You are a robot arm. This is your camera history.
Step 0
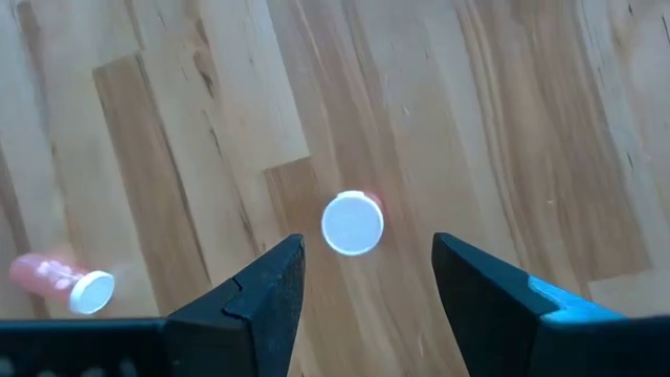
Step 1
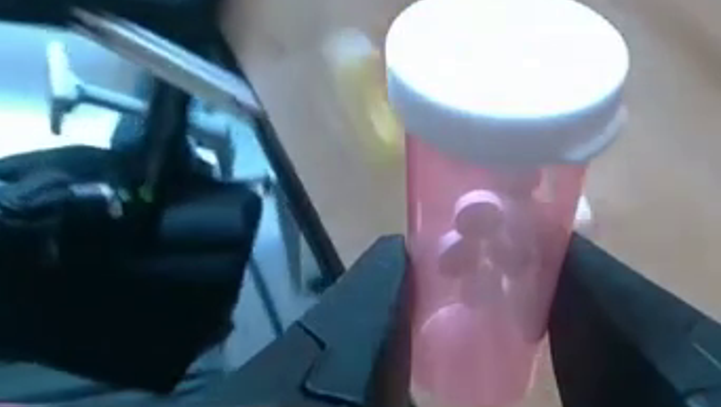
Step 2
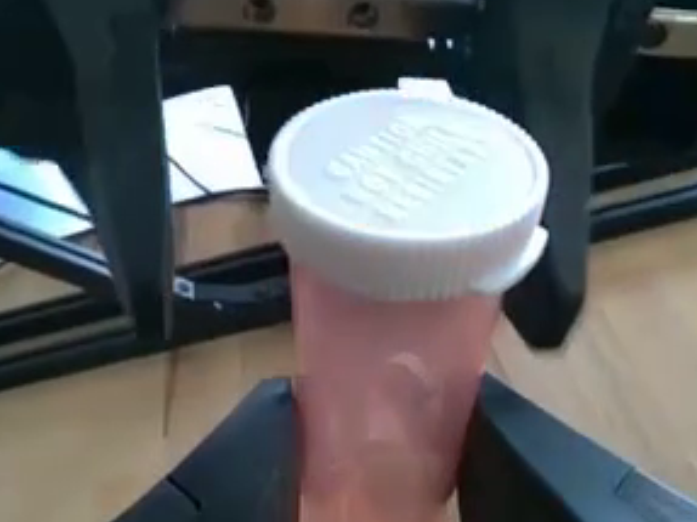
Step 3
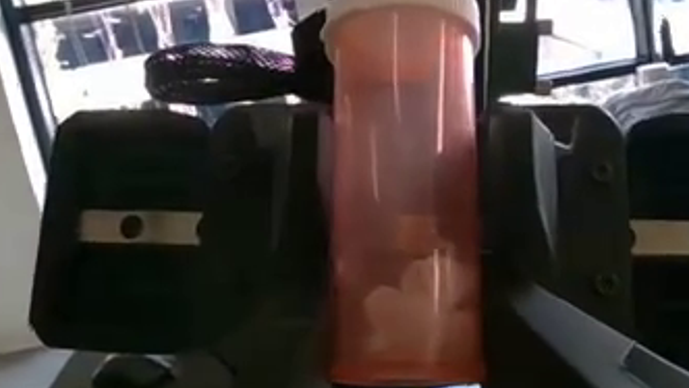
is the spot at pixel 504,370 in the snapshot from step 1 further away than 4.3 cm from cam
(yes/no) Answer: Yes
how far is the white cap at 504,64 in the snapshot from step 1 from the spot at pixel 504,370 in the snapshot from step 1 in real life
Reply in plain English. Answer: ~4.8 cm
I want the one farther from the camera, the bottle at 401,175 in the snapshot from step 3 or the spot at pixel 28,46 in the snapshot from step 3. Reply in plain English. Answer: The spot at pixel 28,46 in the snapshot from step 3 is further away.
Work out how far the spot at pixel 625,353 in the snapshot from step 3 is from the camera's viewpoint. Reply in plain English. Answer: Approximately 7.4 cm.
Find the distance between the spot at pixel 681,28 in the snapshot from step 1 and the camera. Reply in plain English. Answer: 22.1 cm, roughly.
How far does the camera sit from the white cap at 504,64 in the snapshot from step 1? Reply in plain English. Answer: About 7.5 cm from the camera.
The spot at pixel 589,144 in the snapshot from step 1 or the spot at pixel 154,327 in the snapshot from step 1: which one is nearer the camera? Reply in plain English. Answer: The spot at pixel 589,144 in the snapshot from step 1 is the nearer one.
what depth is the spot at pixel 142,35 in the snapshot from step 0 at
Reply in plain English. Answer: The camera is 22.2 cm from the spot at pixel 142,35 in the snapshot from step 0.
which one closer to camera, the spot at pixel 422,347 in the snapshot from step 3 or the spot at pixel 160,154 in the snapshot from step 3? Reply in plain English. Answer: the spot at pixel 422,347 in the snapshot from step 3
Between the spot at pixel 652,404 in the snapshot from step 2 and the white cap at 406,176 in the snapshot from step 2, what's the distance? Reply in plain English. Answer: roughly 44.2 cm
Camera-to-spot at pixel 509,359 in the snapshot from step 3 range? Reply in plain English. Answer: Approximately 8.7 cm.
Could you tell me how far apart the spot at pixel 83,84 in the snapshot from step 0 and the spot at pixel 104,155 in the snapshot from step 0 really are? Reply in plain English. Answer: It comes to 5.1 cm.
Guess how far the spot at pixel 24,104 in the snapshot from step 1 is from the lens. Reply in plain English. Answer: Looks like 158.6 cm.
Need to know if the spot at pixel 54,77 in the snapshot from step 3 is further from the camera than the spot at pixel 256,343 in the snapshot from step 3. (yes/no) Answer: Yes
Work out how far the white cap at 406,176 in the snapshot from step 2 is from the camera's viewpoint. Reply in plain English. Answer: I'd say 8.0 cm.
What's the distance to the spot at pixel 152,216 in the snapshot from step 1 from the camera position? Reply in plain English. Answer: 71.0 cm, roughly.
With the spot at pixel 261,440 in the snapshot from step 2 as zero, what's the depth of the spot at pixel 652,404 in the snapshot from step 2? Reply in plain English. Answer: by 39.3 cm
